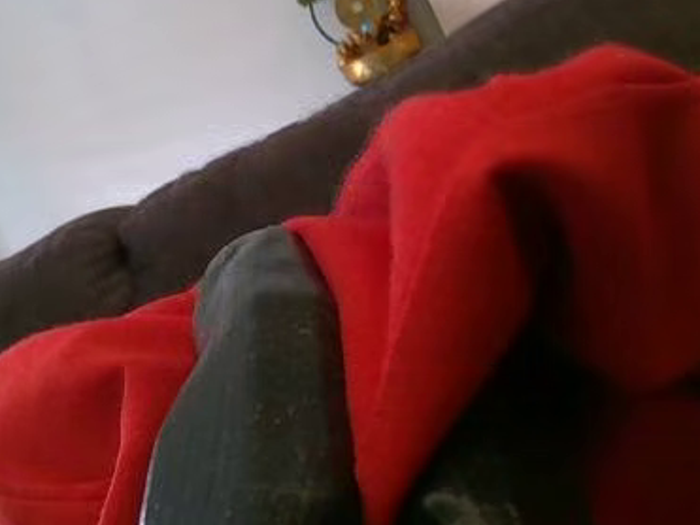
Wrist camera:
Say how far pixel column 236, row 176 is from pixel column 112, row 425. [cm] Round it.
54 centimetres

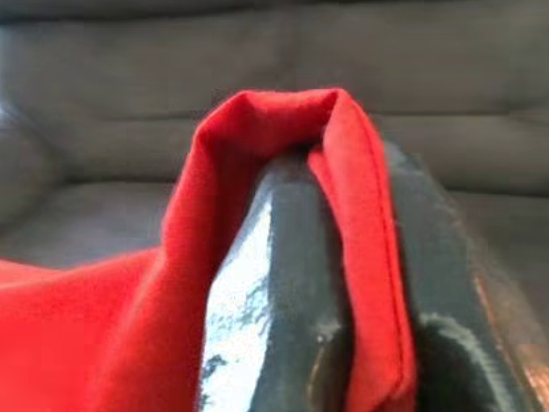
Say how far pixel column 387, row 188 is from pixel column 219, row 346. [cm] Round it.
3 centimetres

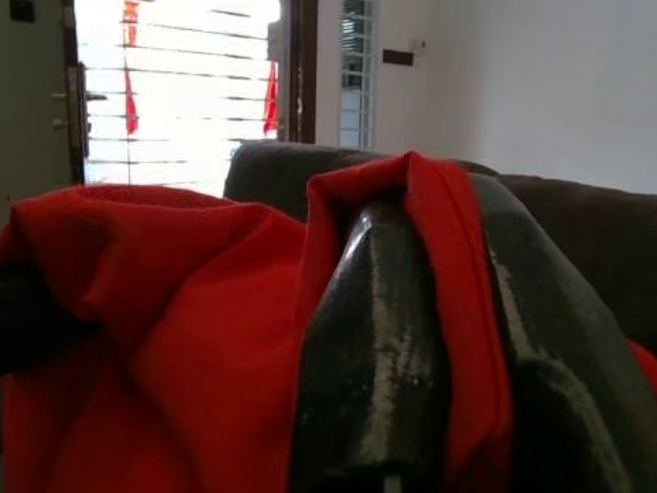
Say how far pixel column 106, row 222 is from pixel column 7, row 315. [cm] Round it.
4 centimetres

